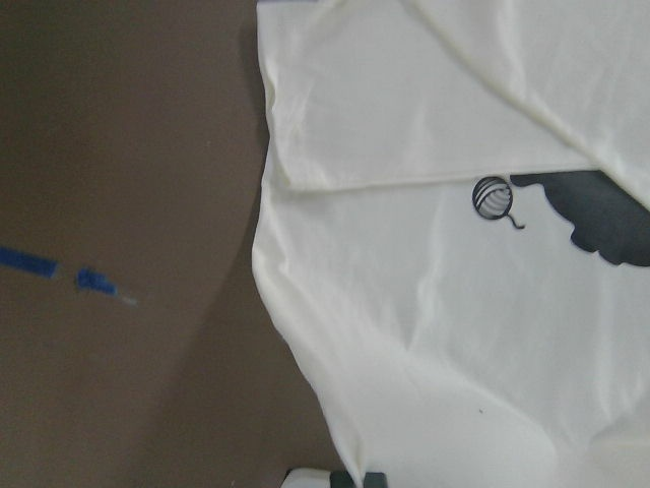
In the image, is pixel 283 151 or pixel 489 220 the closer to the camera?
pixel 283 151

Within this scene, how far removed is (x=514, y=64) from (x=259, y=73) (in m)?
0.178

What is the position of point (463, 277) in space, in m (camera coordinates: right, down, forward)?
(0.097, 0.021, 0.332)

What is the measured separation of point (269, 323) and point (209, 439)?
84mm

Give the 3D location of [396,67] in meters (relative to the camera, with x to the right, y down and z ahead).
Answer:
(0.048, -0.121, 0.320)

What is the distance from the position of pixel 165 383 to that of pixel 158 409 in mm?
17

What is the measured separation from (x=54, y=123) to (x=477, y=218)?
28.1 centimetres

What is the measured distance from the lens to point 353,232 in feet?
1.047

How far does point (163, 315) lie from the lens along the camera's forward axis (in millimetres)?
300

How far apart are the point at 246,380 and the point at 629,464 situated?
0.301 metres

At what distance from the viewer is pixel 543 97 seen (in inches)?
13.24

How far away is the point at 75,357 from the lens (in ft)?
0.960

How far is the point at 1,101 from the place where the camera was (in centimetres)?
28.1

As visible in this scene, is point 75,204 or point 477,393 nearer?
point 75,204

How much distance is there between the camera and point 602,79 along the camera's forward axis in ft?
1.129

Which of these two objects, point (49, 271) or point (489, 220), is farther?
point (489, 220)

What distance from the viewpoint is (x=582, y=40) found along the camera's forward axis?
13.38 inches

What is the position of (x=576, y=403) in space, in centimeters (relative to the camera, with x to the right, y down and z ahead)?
(18.7, 11.7, 35.2)

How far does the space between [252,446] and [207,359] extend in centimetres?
6.6

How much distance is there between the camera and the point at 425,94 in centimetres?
32.3

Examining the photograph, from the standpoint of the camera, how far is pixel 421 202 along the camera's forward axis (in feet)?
1.069
